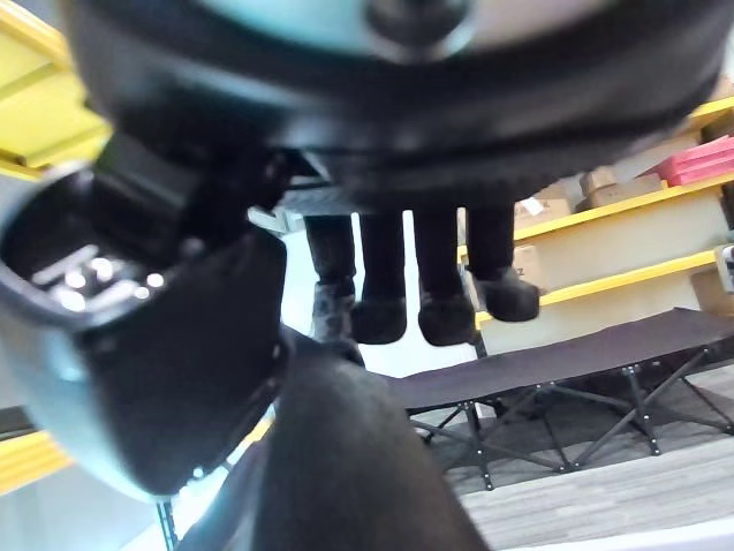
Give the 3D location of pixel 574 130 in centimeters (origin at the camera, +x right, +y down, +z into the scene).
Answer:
(3.2, -2.2, 5.4)

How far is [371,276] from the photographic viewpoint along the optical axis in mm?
114

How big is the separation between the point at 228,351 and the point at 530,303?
0.312 ft

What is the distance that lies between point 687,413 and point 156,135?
196.4cm

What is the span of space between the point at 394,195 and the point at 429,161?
0.01 meters

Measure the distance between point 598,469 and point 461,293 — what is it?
1.51m

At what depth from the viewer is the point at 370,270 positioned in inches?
4.49

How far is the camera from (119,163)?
0.05m

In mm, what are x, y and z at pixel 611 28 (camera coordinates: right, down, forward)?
(30, -31, 43)

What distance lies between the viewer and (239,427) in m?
0.07

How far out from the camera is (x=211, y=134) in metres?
0.05

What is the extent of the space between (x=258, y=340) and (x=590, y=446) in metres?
1.69

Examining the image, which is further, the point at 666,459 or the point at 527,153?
the point at 666,459

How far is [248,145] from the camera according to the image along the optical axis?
5.6cm

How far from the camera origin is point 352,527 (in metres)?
0.04

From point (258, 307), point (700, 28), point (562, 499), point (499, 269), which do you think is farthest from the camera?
point (562, 499)

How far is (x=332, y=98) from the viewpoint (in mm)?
49

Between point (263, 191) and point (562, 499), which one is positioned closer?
point (263, 191)

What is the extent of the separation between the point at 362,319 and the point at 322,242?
2.8 cm

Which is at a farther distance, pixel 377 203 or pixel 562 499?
pixel 562 499

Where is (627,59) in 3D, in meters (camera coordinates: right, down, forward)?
(0.034, -0.028, 0.045)

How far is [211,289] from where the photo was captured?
2.32 inches

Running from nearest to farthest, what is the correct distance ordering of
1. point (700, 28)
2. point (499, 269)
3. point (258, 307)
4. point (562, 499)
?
point (700, 28)
point (258, 307)
point (499, 269)
point (562, 499)
